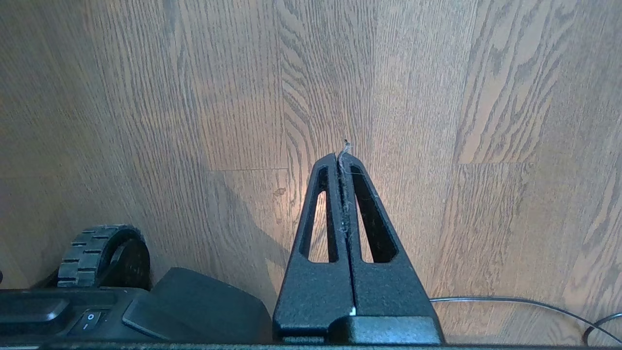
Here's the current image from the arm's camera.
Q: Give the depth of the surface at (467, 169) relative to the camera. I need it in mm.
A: Approx. 463 millimetres.
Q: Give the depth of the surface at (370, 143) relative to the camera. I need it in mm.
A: Approx. 452 millimetres.
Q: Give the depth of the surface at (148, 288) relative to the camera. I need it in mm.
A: Approx. 524 millimetres.
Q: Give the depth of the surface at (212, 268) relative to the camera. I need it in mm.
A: Approx. 557 millimetres.
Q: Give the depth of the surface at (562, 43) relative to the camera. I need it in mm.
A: Approx. 394 millimetres.
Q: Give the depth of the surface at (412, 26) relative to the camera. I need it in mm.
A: Approx. 388 millimetres.
